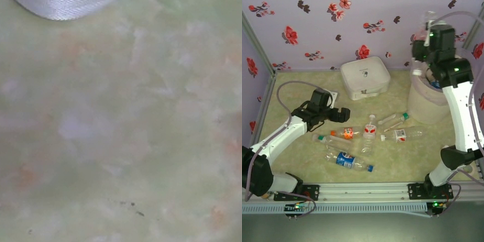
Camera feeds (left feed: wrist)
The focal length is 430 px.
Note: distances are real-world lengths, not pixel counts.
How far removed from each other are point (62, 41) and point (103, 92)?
4.5cm

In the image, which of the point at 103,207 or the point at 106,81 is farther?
the point at 106,81

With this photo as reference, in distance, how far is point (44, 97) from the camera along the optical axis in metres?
0.276

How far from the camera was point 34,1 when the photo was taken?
0.933ft

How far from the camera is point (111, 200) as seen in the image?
0.260 m

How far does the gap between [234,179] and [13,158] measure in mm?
142

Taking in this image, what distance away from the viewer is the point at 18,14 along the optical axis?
29.4cm

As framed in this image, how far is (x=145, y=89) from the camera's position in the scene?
294mm

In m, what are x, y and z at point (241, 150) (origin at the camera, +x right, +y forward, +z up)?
(0.081, 0.292, -0.020)

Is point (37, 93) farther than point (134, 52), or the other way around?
point (134, 52)

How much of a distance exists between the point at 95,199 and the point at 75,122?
0.166 feet

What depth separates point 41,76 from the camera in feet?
0.922

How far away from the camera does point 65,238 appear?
0.245m

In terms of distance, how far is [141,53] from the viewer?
0.996 feet

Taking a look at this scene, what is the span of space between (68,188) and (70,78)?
2.88 inches

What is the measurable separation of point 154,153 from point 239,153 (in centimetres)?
5.9

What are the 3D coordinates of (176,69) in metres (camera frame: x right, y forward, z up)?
(0.038, 0.305, 0.034)

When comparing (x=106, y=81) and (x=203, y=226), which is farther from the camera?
(x=106, y=81)

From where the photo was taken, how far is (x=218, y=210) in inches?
10.70

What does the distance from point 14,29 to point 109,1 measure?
0.066 m

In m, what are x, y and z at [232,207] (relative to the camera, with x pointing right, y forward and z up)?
(0.072, 0.275, -0.056)
